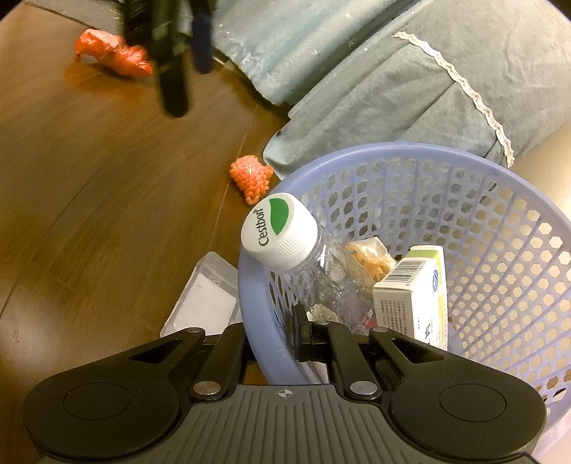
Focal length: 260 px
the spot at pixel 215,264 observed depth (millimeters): 253
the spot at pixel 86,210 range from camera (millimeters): 185
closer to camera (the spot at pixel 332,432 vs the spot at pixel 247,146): spot at pixel 332,432
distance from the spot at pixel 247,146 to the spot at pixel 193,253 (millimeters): 284
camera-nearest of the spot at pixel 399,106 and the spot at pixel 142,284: spot at pixel 142,284
